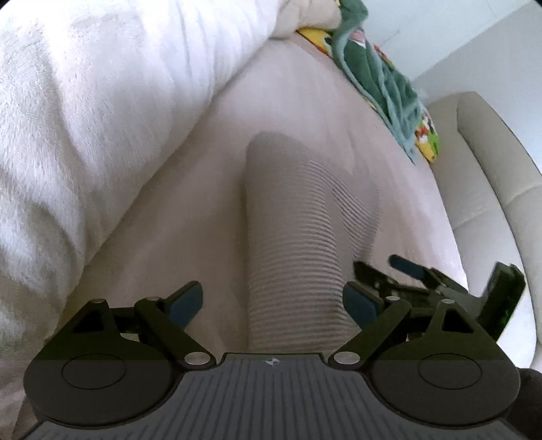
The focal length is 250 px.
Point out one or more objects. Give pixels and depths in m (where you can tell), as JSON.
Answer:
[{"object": "cream padded headboard", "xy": [491, 162]}, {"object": "bulky white duvet", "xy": [95, 112], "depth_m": 0.072}, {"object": "beige bed sheet", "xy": [210, 220], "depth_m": 0.195}]

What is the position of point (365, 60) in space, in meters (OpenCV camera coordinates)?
(0.335, -0.590, 0.715)

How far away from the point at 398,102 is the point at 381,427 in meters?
0.99

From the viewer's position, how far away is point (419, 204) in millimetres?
611

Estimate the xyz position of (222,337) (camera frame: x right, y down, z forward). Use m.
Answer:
(-0.033, 0.076, 0.159)

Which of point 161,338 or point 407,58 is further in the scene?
point 407,58

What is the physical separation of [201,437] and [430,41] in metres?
2.32

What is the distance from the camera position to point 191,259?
0.17 meters

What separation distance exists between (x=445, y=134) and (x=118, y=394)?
1513mm

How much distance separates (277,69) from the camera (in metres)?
0.41

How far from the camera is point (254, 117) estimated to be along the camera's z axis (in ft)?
0.96

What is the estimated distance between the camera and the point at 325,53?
732mm

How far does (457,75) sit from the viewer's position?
4.030ft

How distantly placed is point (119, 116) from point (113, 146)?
0.043ft

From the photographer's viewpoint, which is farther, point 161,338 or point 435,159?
point 435,159

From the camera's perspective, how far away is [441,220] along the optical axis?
0.74m

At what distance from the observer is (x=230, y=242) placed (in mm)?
200

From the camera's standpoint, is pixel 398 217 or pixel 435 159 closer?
pixel 398 217
